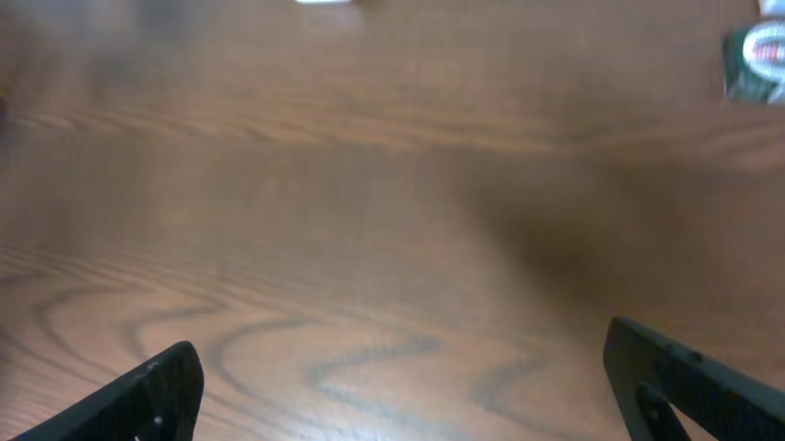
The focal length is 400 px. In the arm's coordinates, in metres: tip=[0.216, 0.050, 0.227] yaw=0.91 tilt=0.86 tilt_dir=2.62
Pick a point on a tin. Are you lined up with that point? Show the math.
Tin: pixel (758, 55)
Where the gripper would land if lowered straight down: (439, 386)
Error right in the picture ≈ 0.287 m
Error up in the picture ≈ 0.261 m
Picture right, in the arm's axes = (cos(yaw), sin(yaw)) = (cos(0.91), sin(0.91)) = (0.614, 0.790)
Picture up, in the arm's axes = (-sin(yaw), cos(yaw)) = (-0.790, 0.614)
Move = error right * picture right + error up * picture up = 0.287 * (0.614, 0.790) + 0.261 * (-0.790, 0.614) = (-0.030, 0.387) m
Goal = tip + move = (0.216, 0.050) + (-0.030, 0.387) = (0.186, 0.437) m
Distance to move = sqrt((-0.030)^2 + 0.387^2) = 0.388 m
Lined up (within 0.02 m)? 0.388 >= 0.02, so no
